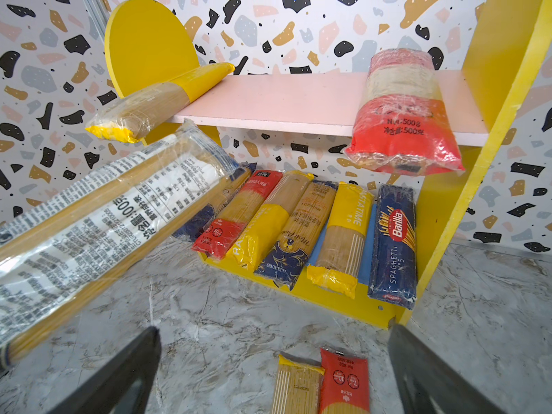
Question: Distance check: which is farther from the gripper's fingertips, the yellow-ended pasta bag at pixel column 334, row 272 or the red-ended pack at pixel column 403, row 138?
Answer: the yellow-ended pasta bag

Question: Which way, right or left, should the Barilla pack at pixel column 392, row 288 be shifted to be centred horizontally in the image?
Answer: left

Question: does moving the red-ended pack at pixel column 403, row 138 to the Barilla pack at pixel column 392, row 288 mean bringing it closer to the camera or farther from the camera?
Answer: farther

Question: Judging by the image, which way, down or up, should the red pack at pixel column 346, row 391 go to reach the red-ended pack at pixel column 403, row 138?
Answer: up

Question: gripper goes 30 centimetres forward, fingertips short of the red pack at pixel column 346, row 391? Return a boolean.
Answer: false

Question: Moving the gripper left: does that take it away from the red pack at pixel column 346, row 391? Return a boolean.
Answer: true

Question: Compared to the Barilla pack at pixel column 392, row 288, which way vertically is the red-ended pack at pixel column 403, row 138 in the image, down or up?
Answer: up

